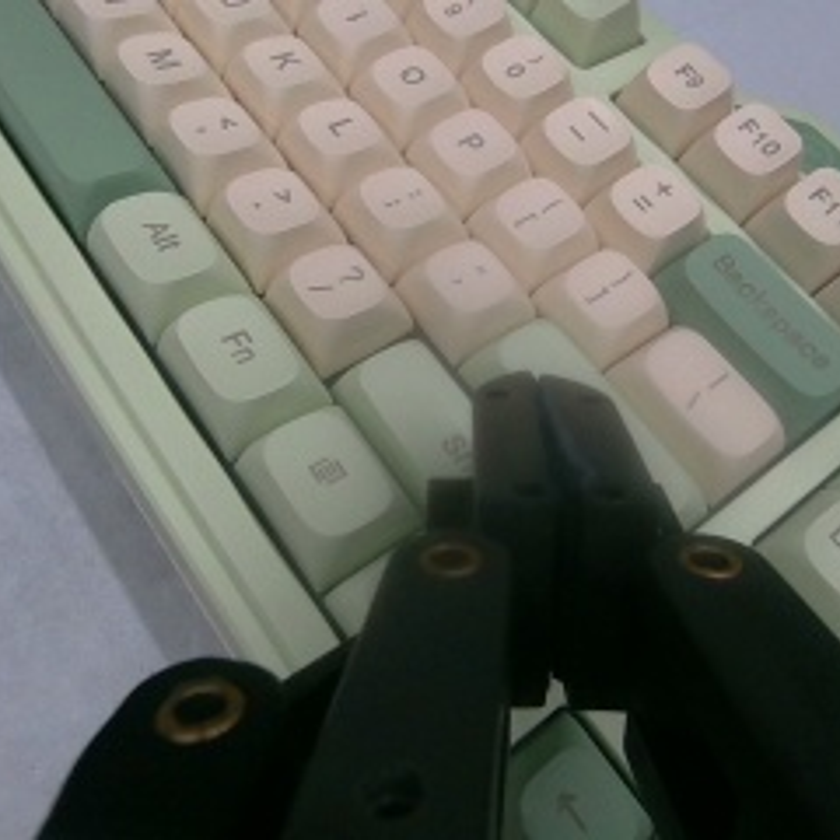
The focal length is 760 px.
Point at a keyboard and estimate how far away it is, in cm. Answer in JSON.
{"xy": [330, 208], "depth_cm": 13.1}
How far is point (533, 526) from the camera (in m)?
0.080
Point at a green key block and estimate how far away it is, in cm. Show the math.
Pixel: (729, 295)
Edges: (688, 256), (837, 409)
Size in pixels = √((837 - 688)² + (409 - 256)²) = 214 px
True size ≈ 3.5 cm
Depth = focal length × true size / size in pixels = 760 × 3.5 / 214 = 12.4 cm
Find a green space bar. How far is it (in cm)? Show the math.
Pixel: (64, 127)
Edges: (5, 124), (89, 67)
Size in pixels = √((89 - 5)² + (124 - 67)²) = 102 px
True size ≈ 1.7 cm
Depth = focal length × true size / size in pixels = 760 × 1.7 / 102 = 12.7 cm
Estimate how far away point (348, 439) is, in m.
0.107
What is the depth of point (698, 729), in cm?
6.3
